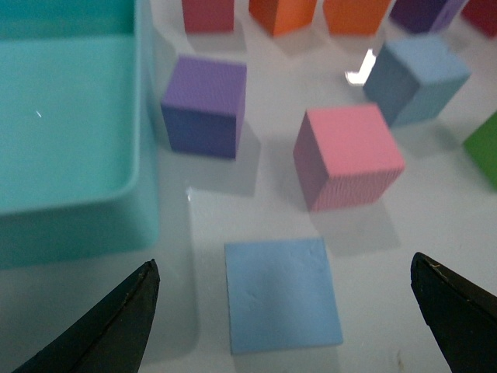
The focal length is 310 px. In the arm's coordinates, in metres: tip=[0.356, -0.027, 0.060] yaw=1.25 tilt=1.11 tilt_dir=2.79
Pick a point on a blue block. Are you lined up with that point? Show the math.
Blue block: at (280, 285)
Where the gripper would land, going straight down: (250, 311)
Gap right in the picture ≈ 0.016 m
Gap up in the picture ≈ 0.014 m
Picture right, in the arm's axes = (cos(yaw), sin(yaw)) = (cos(1.25), sin(1.25)) = (0.315, 0.949)
Picture up, in the arm's axes = (-sin(yaw), cos(yaw)) = (-0.949, 0.315)
Move = gap right · picture right + gap up · picture up = 0.016 · (0.315, 0.949) + 0.014 · (-0.949, 0.315) = (-0.008, 0.020) m
New position = tip + move = (0.356, -0.027) + (-0.008, 0.020) = (0.348, -0.007) m
Length of the move = √((-0.008)² + 0.020²) = 0.022 m
Lined up (within 0.02 m)? 0.022 ≥ 0.02, so no
